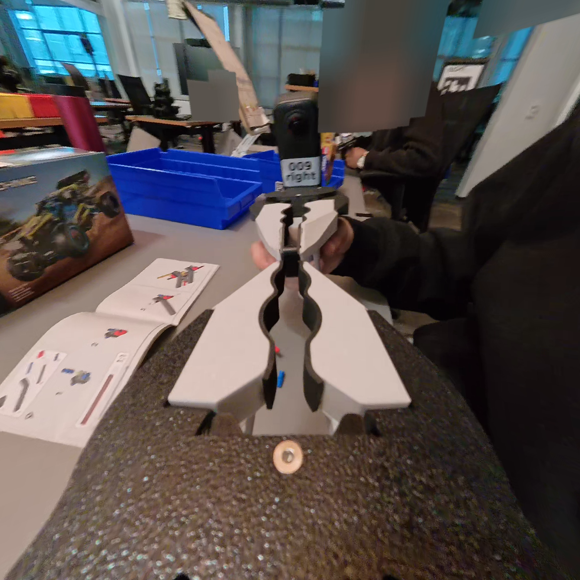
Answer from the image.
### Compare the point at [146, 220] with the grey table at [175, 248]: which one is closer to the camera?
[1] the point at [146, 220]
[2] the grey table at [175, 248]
[2] the grey table at [175, 248]

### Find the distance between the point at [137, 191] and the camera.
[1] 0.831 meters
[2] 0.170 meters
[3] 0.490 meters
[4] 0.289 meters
[3] 0.490 meters

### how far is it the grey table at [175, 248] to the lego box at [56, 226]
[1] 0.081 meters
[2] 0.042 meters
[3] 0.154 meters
[3] 0.154 meters

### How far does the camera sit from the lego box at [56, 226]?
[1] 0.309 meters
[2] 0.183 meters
[1] 0.309 meters

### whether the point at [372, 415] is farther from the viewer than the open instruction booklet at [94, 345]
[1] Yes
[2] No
[2] No

